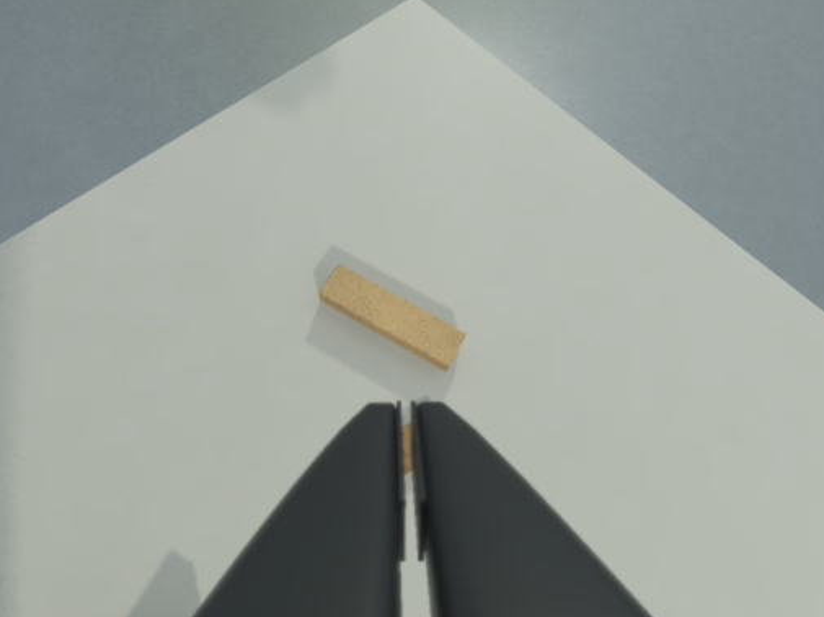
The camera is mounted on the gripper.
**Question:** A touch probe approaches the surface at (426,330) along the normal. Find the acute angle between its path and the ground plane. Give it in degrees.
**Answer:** 90°

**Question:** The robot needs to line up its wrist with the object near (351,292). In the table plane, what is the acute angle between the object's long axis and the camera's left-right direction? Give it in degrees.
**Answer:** 28°

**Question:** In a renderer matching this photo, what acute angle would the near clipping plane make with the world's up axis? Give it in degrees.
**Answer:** 70°

